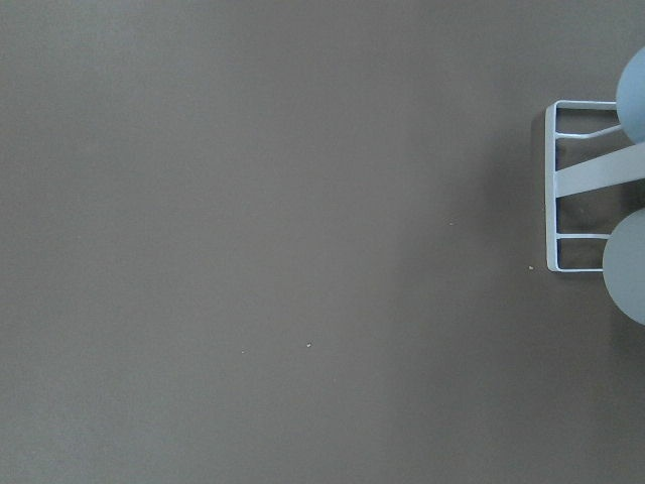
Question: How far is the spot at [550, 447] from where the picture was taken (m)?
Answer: 0.365

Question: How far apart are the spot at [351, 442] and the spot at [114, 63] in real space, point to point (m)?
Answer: 0.349

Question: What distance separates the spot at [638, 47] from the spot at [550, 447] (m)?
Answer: 0.325

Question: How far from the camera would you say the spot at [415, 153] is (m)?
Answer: 0.369

